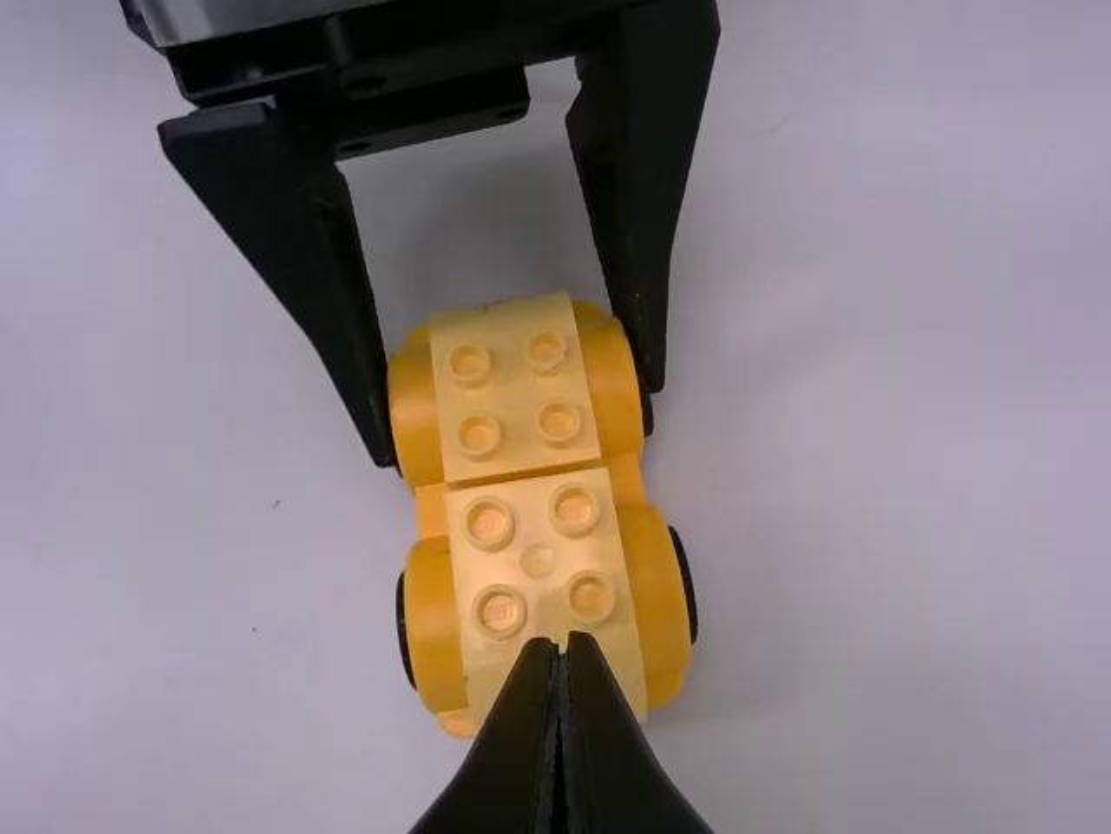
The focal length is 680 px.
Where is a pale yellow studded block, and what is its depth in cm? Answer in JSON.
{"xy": [539, 556], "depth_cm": 12.7}
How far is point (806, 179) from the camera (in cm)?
20.2
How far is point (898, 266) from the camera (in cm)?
19.0
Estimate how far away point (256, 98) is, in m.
0.118
